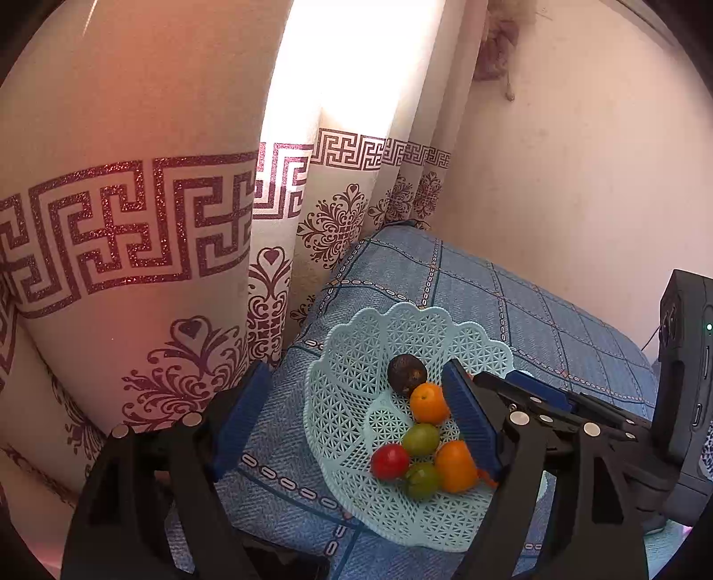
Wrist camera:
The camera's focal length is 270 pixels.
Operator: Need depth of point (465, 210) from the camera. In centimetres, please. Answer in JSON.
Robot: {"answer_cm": 107.6}
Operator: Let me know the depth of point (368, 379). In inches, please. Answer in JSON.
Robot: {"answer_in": 9.2}
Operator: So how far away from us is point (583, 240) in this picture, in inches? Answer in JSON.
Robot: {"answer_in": 34.6}
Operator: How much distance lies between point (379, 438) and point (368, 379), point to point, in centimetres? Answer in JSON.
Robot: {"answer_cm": 5.5}
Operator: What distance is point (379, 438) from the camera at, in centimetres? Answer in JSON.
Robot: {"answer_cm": 20.1}
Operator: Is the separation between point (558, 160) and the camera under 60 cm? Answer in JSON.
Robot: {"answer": false}
